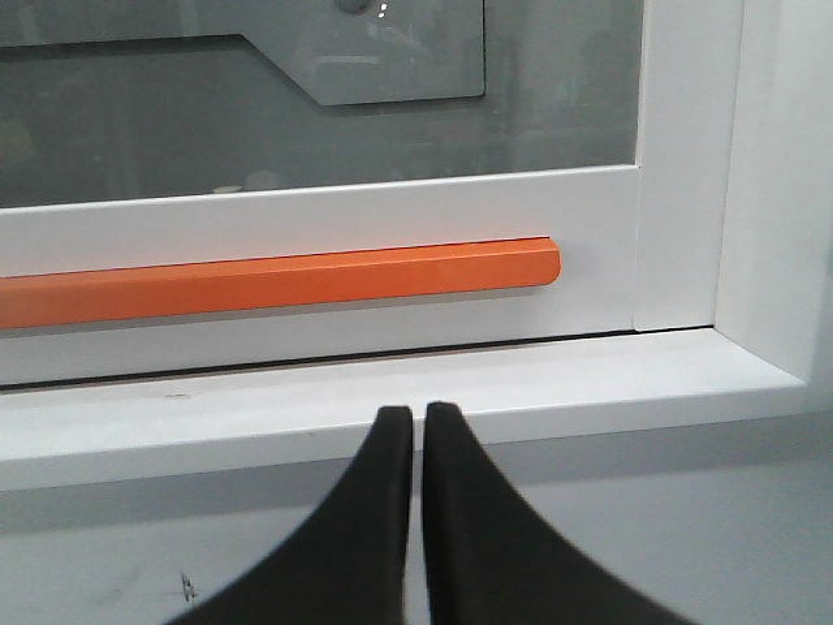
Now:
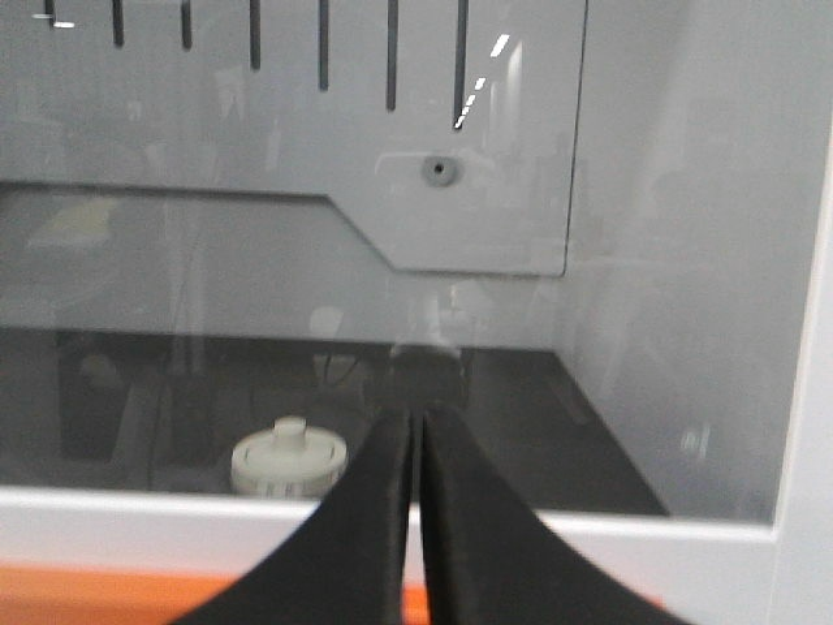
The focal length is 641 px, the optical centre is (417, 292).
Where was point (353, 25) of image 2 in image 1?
out of view
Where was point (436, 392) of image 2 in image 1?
hidden
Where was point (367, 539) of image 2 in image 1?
on the gripper
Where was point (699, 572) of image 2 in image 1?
[577, 203]
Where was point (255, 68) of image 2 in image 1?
out of view
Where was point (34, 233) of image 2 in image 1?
out of view
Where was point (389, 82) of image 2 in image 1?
out of view
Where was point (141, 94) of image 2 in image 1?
out of view
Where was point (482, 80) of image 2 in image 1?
out of view
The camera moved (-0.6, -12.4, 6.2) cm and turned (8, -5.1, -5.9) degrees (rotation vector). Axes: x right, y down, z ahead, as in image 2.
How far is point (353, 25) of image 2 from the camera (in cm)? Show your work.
Same point in image 1: out of view, so can't triangulate
Estimated depth ~ 91.9 cm
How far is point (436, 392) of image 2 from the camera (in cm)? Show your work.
Same point in image 1: hidden, so can't triangulate
Estimated depth ~ 79.6 cm
